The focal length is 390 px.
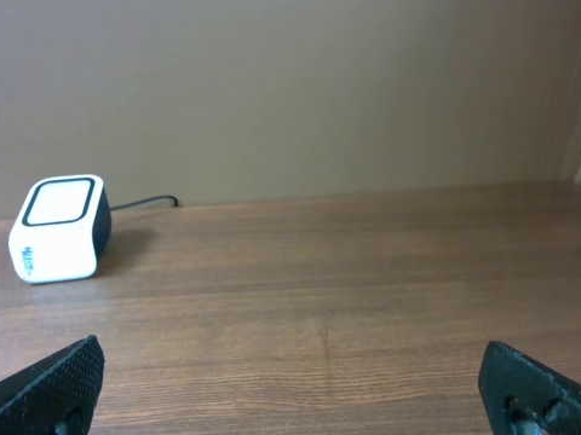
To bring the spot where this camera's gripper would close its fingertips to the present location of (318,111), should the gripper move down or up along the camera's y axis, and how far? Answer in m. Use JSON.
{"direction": "up", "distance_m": 0.190}

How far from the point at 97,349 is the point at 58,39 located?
1.818ft

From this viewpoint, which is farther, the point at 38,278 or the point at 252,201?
the point at 252,201

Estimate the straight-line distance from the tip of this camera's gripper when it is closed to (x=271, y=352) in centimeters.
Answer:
25.8

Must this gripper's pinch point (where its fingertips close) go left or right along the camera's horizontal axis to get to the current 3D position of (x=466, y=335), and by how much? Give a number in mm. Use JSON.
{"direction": "right", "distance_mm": 157}

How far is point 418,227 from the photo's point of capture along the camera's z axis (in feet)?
1.74

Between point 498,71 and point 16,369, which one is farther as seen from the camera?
point 498,71

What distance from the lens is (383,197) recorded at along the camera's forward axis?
62.6 centimetres

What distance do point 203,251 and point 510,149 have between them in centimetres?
50.4

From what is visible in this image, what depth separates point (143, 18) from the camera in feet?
1.66

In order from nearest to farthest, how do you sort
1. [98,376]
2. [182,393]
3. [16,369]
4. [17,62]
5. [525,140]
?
[98,376] < [182,393] < [16,369] < [17,62] < [525,140]

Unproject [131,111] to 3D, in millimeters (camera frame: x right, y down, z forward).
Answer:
(-226, -151, 557)

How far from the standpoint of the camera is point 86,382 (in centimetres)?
8.8

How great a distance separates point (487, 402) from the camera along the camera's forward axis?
0.09 m

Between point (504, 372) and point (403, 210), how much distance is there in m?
0.51

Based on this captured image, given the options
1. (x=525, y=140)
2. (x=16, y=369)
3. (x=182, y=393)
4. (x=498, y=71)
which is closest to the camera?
(x=182, y=393)

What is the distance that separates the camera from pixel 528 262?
446mm

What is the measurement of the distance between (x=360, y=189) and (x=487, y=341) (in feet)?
1.12

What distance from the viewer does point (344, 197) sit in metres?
0.63

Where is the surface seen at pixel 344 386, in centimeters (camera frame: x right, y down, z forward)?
(4.2, 13.1, 30.4)

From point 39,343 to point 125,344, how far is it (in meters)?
0.08

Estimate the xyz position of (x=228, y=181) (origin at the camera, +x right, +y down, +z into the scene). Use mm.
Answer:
(-97, -56, 615)

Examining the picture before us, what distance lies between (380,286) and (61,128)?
19.35 inches

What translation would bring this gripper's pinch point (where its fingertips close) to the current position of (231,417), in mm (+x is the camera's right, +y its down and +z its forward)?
(-42, 110, 188)

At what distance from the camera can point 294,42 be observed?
0.53m

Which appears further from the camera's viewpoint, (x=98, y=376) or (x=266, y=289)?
(x=266, y=289)

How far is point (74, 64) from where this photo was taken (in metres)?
0.52
